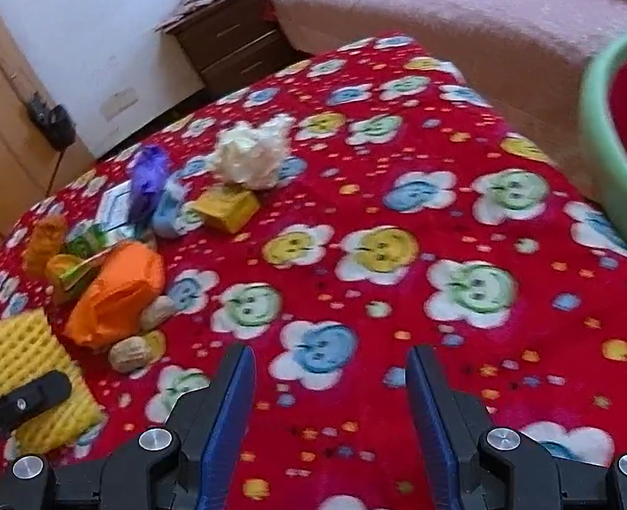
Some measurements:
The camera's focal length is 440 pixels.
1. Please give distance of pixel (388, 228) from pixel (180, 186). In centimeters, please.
Between pixel (388, 228) and pixel (180, 186), the distance is 19.6cm.
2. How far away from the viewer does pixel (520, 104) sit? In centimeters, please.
The estimated depth of pixel (520, 104) from the camera is 68.9cm.
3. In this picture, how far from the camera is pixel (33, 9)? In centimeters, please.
In camera coordinates, pixel (33, 9) has a depth of 148.9cm.
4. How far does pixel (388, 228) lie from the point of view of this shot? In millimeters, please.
From where the picture was taken, pixel (388, 228) is about 225mm away.
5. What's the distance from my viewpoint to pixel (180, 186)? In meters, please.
The z-distance from the camera to pixel (180, 186) is 0.348m.
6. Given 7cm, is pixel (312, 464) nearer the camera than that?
No
